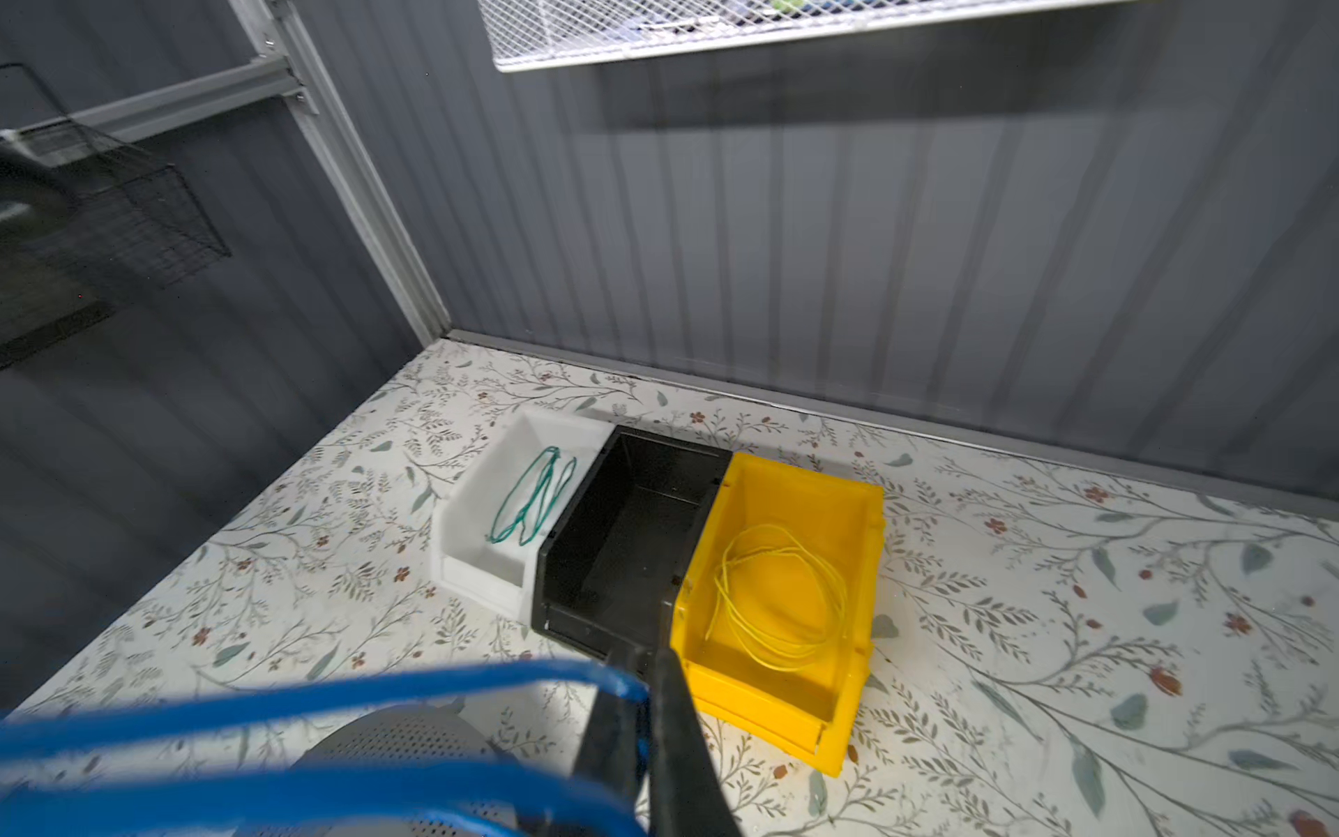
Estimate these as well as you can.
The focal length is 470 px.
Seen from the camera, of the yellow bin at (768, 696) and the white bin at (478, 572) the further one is the white bin.
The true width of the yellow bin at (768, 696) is 12.4 cm.
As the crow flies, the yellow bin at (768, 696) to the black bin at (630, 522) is 20.3 cm.
